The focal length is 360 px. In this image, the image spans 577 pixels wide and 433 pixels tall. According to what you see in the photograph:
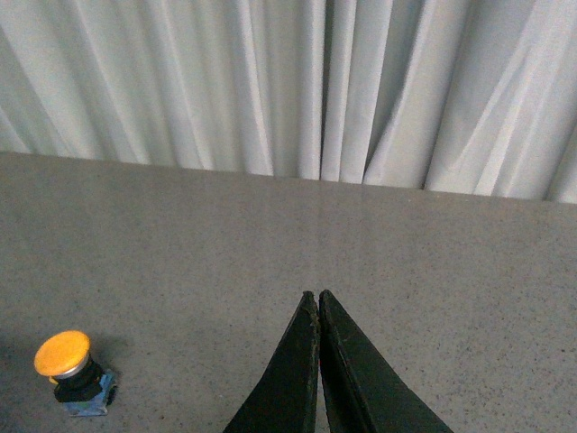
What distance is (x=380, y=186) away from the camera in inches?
24.40

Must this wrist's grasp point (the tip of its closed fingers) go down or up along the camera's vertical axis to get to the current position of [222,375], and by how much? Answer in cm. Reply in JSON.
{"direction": "down", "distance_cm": 12.1}

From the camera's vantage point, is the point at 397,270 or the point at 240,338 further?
the point at 397,270

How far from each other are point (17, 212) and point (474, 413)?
678 millimetres

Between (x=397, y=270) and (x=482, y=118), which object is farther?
(x=482, y=118)

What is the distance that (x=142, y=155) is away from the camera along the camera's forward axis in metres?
0.71

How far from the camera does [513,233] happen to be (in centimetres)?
50.1

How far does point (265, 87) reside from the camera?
572mm

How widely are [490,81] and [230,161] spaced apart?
0.44 metres

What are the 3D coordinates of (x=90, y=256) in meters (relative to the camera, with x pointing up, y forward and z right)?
(-0.048, 0.479, -0.266)

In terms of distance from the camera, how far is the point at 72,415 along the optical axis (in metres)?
0.30

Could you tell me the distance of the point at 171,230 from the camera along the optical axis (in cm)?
52.5

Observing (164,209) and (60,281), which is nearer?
(60,281)

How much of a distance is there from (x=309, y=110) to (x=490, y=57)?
250 mm

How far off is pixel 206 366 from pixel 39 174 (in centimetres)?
57.5

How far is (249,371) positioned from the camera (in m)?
0.33

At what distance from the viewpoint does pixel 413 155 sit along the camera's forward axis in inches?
22.57

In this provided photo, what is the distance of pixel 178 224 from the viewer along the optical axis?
53.8 centimetres

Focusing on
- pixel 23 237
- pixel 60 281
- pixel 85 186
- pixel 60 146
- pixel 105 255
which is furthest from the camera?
pixel 60 146

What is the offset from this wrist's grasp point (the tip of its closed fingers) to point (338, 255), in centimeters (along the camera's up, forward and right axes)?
(-2.3, 37.0, 5.7)

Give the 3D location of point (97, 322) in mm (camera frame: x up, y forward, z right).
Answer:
(-110, 386, -207)

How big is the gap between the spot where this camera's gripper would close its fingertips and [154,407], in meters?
0.28

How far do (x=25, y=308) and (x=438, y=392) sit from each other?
0.44 m

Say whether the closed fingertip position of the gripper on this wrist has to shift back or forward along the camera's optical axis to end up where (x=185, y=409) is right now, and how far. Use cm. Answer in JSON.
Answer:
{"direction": "forward", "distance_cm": 20.5}

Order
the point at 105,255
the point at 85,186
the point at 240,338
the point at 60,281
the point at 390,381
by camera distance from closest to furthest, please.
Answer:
1. the point at 390,381
2. the point at 240,338
3. the point at 60,281
4. the point at 105,255
5. the point at 85,186

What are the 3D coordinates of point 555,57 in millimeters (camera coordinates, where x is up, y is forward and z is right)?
(204, 444, 333)

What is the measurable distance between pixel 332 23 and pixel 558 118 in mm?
342
